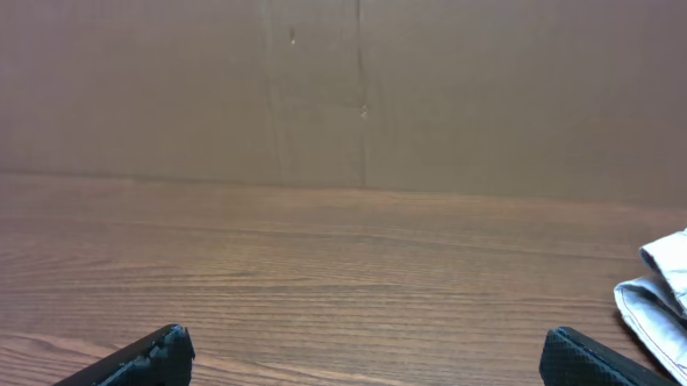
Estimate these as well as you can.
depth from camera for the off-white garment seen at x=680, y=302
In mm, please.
about 300 mm
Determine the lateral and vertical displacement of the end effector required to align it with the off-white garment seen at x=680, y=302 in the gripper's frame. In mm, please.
right: 252 mm, down: 123 mm
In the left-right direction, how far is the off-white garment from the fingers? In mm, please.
right: 252 mm
